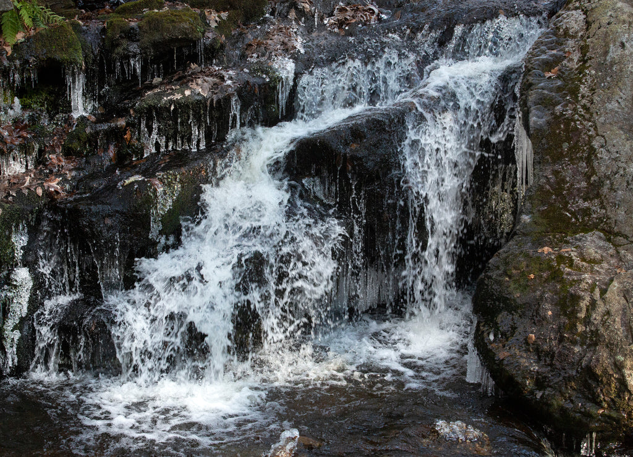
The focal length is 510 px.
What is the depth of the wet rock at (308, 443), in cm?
421.1
